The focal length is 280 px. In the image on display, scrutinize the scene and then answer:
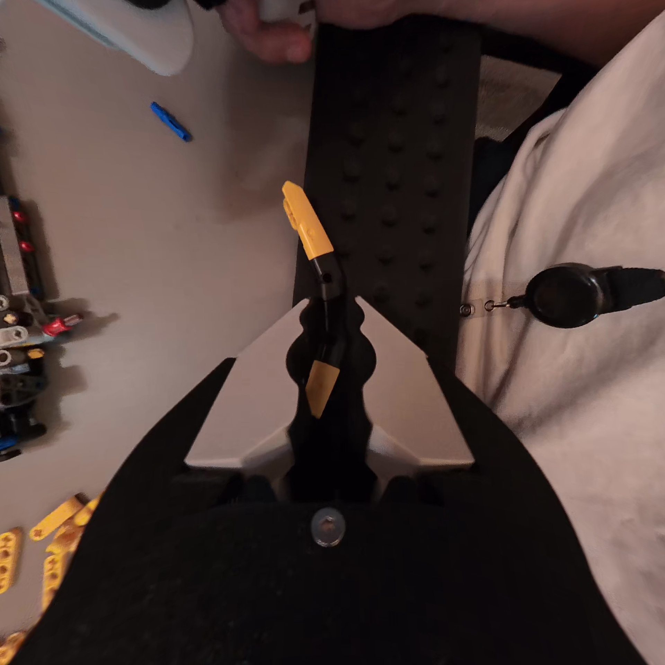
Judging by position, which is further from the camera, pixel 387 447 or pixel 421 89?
pixel 421 89

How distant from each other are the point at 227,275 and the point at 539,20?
246mm

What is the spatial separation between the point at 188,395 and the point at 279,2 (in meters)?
0.171

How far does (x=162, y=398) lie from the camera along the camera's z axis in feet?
0.528

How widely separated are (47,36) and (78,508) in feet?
0.851

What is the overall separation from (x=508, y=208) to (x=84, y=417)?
290mm

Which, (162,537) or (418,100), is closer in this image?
(162,537)

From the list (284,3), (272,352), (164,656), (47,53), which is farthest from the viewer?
(47,53)

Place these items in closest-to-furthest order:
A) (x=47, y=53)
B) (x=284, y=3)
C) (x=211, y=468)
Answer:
1. (x=211, y=468)
2. (x=284, y=3)
3. (x=47, y=53)

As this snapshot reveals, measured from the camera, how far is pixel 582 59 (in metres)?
0.208

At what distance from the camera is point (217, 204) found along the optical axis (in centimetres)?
16.6

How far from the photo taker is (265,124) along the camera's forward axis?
0.170 m

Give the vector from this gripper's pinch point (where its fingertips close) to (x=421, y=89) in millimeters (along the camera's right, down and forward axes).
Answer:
(51, -126, 8)

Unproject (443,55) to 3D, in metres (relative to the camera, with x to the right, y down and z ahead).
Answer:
(0.065, -0.162, 0.163)

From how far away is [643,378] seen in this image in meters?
0.121

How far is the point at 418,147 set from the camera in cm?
16.0

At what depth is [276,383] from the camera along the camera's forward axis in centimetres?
8.6

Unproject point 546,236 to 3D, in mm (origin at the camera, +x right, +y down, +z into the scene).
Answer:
(125, -56, 164)

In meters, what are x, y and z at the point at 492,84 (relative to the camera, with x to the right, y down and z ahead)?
(0.529, -0.819, 0.922)

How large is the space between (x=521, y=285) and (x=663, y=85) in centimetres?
10.4

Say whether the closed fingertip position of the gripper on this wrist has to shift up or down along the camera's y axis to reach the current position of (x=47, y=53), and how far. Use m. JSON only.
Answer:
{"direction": "up", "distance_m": 0.141}

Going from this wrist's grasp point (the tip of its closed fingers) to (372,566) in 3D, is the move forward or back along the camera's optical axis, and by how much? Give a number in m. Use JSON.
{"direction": "back", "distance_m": 0.108}

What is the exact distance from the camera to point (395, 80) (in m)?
0.159

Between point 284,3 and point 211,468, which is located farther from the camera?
point 284,3

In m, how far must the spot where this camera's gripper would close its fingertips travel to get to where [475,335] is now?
0.101

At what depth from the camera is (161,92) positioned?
0.162 meters

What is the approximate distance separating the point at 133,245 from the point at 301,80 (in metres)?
0.143
